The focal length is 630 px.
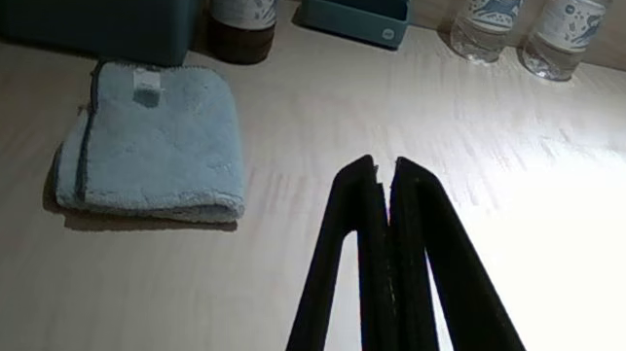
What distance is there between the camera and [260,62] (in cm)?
61.6

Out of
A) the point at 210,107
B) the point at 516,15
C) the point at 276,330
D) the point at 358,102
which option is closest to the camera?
the point at 276,330

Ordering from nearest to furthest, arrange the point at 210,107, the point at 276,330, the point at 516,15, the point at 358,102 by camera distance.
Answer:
1. the point at 276,330
2. the point at 210,107
3. the point at 358,102
4. the point at 516,15

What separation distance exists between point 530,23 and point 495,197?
302 mm

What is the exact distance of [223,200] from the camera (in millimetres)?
418

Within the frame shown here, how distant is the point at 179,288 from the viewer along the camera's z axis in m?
0.385

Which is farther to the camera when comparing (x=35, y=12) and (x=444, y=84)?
(x=444, y=84)

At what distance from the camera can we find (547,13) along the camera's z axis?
69.6 centimetres

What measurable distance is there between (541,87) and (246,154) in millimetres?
376

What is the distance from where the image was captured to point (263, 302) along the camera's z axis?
388mm

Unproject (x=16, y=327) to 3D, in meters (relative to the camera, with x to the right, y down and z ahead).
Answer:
(-0.161, 0.083, 0.342)

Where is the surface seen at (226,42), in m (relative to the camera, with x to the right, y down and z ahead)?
(-0.079, -0.122, 0.589)

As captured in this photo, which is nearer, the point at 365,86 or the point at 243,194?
the point at 243,194

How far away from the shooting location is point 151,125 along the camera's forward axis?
456 mm

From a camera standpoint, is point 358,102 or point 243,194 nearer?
point 243,194

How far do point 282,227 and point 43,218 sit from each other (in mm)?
156

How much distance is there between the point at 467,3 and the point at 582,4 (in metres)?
0.119

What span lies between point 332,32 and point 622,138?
323 mm

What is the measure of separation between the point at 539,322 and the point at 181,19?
14.57 inches

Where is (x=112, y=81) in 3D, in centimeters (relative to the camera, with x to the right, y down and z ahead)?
(-14.8, -7.0, 47.7)

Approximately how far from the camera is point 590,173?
1.907ft

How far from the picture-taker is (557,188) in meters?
0.553

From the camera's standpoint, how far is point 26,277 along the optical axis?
369mm
